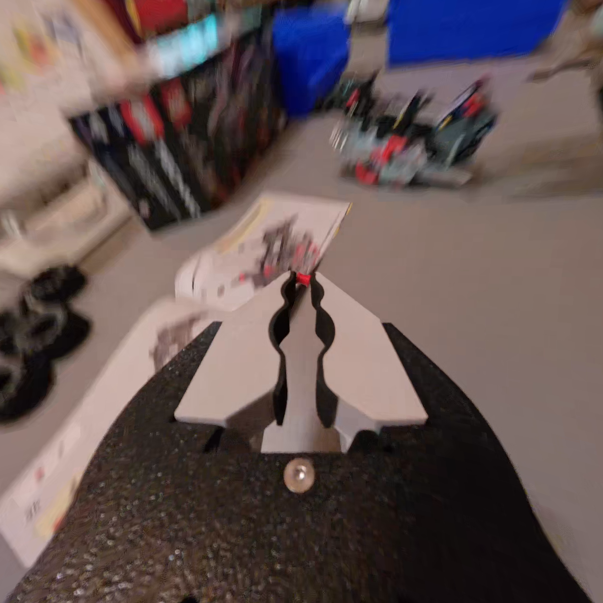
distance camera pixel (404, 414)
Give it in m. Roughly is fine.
0.07 metres
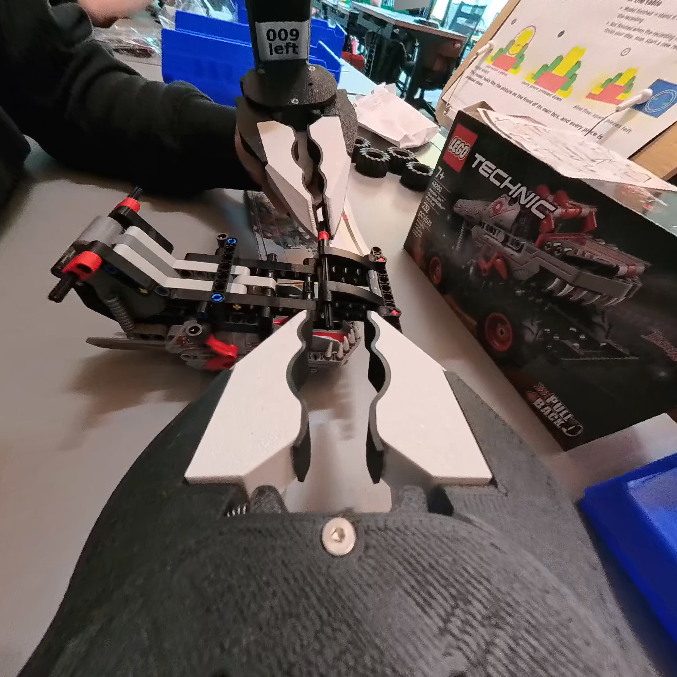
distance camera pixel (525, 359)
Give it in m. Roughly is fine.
0.23 metres
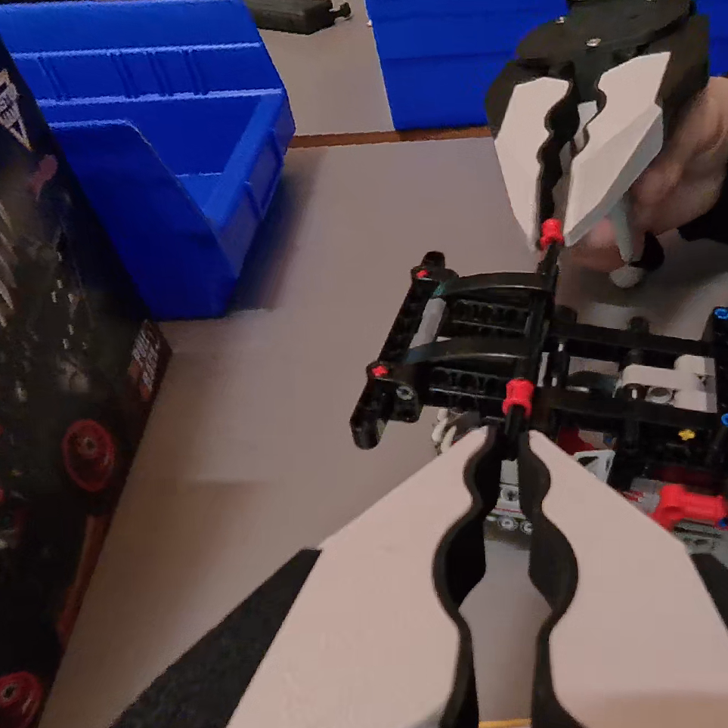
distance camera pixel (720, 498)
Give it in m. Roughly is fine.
0.16 metres
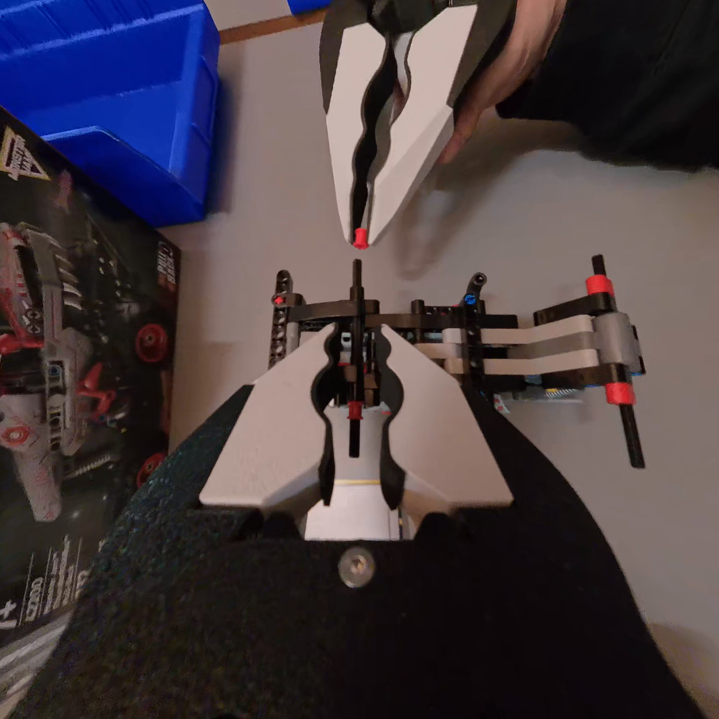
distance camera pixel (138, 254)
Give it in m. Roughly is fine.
0.23 metres
